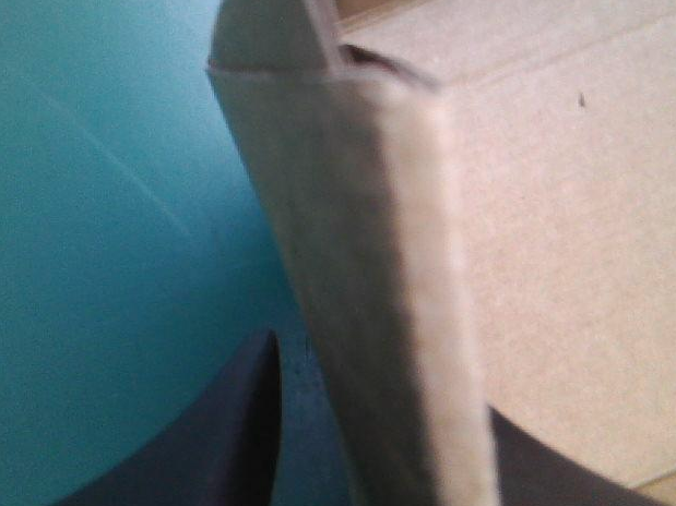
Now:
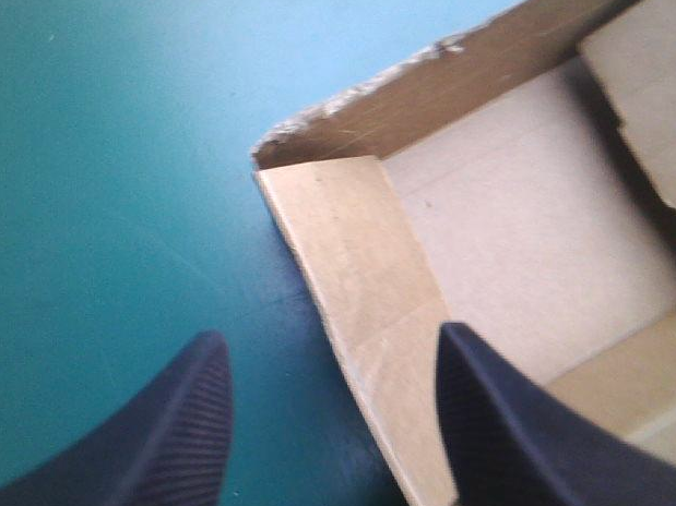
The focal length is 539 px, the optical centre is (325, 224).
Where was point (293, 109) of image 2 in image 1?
out of view
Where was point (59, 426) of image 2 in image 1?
out of view
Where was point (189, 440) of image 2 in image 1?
on the gripper
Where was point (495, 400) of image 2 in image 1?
on the gripper
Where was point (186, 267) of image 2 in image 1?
[125, 182]
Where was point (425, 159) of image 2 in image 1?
[563, 64]
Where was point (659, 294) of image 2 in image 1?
out of view
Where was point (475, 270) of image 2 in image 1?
[596, 265]
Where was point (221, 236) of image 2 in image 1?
[191, 138]
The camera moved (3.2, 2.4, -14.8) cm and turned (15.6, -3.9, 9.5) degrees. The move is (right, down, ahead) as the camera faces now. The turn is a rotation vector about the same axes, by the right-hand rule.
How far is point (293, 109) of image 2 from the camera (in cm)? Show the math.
Same point in image 1: out of view, so can't triangulate
Depth ≈ 37.7 cm
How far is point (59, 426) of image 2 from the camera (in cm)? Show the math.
Same point in image 1: out of view, so can't triangulate
Depth ≈ 34.4 cm
